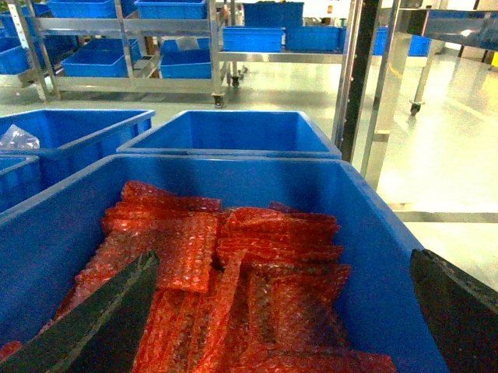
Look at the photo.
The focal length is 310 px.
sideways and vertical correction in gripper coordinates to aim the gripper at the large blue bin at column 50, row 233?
To center the large blue bin at column 50, row 233 on the tool axis, the gripper moves 0.214 meters to the left and 0.120 meters down.
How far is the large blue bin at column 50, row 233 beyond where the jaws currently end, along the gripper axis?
Depth-wise, along the approach, the large blue bin at column 50, row 233 lies in front of the fingers by 0.167 meters.
